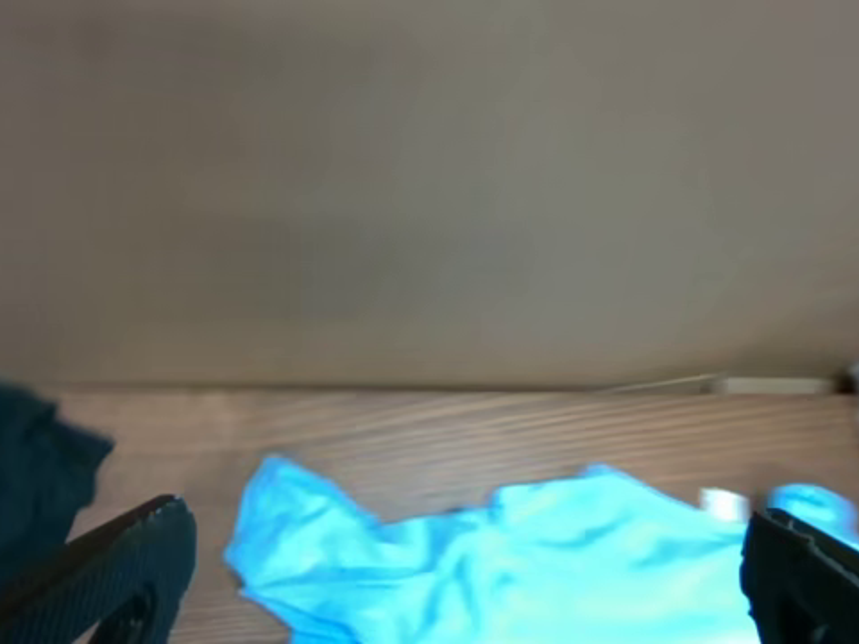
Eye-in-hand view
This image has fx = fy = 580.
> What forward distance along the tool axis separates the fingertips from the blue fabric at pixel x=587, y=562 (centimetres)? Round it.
Around 23 cm
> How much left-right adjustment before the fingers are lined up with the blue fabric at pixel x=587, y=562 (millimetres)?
Right 84 mm
